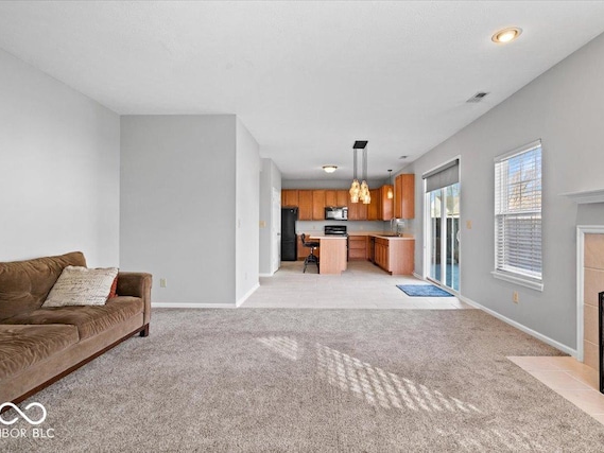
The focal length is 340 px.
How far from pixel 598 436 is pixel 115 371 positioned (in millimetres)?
3198

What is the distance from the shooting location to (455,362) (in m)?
2.78

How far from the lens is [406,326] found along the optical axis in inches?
150

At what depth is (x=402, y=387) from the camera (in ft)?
7.74

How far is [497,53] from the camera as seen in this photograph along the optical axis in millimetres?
2922

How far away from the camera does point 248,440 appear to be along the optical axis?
1796 mm

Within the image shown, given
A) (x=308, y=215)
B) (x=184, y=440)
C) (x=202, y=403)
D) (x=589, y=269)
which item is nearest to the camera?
(x=184, y=440)

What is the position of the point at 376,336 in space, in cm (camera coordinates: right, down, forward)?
(77, 114, 344)

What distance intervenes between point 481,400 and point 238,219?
11.7ft

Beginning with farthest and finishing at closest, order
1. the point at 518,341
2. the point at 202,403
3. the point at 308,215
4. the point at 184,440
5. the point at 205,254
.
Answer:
the point at 308,215 → the point at 205,254 → the point at 518,341 → the point at 202,403 → the point at 184,440

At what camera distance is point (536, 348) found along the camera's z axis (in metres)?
3.08

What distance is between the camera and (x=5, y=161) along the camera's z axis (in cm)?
303

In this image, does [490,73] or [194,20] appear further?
[490,73]

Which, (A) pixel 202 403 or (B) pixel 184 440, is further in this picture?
(A) pixel 202 403

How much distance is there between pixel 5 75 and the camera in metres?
3.04

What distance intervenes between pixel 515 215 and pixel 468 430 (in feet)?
9.10

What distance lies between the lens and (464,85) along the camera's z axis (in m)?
3.58

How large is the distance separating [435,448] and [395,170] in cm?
804

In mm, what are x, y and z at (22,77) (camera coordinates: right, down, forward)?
(-2605, -1389, 3207)

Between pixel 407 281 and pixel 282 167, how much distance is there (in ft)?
13.8

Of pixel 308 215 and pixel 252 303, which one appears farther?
pixel 308 215

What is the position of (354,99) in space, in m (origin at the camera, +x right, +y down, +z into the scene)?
(0.63, -1.55, 4.05)

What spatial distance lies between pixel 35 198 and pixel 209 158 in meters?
2.00
